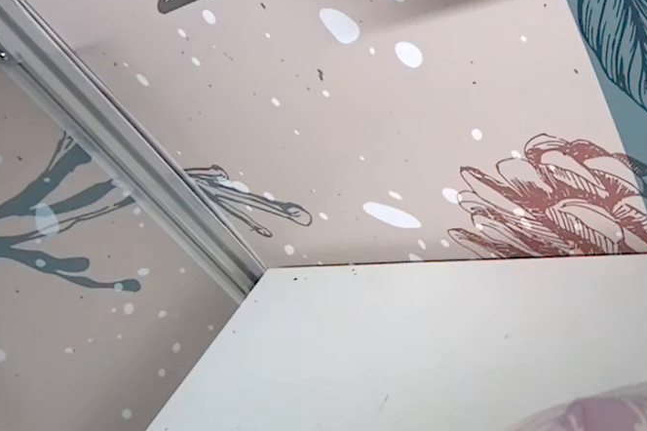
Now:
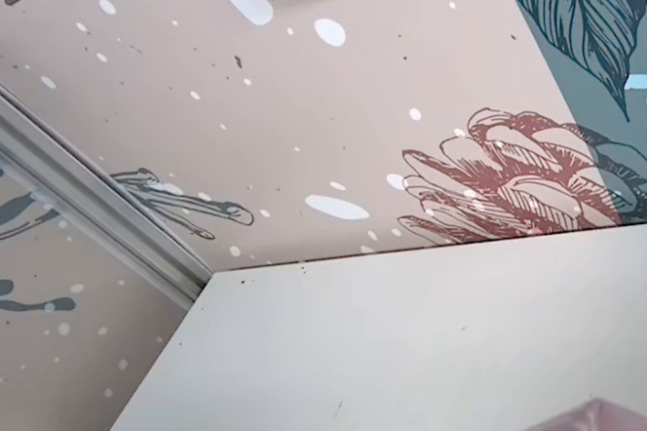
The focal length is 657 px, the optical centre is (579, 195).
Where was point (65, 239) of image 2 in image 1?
[138, 225]
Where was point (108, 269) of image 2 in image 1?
[172, 257]
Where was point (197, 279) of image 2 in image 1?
[251, 273]
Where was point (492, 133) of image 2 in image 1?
[546, 157]
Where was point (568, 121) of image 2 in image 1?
[619, 151]
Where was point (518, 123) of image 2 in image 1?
[572, 150]
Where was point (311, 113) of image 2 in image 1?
[380, 126]
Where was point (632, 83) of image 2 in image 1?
out of view
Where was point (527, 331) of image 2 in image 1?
[567, 343]
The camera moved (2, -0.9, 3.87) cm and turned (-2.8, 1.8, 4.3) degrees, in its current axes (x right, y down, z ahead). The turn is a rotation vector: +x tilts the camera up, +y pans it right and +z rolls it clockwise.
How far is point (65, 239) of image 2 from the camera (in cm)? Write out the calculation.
Same point in image 1: (138, 225)
Lens distortion: small
Without the rotation = (138, 225) rotated by (2.8, -1.8, -4.3) degrees = (111, 228)
Shift in x = 111 - 65 = 46 px
Pixels from centre = 111 - 579 = -468 px
Depth = (focal length · move right - pixels from centre · move ahead) / shift = (657 · 2 - (-468) · 3.87) / 46 = (1314 - (-1811.16)) / 46 = 3125.16 / 46 = 67.9 cm
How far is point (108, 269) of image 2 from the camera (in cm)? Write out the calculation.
Same point in image 1: (172, 257)
Lens distortion: small
Without the rotation = (172, 257) rotated by (2.8, -1.8, -4.3) degrees = (150, 257)
Shift in x = 150 - 108 = 42 px
Pixels from centre = 150 - 579 = -429 px
Depth = (focal length · move right - pixels from centre · move ahead) / shift = (657 · 2 - (-429) · 3.87) / 42 = (1314 - (-1660.23)) / 42 = 2974.23 / 42 = 70.8 cm
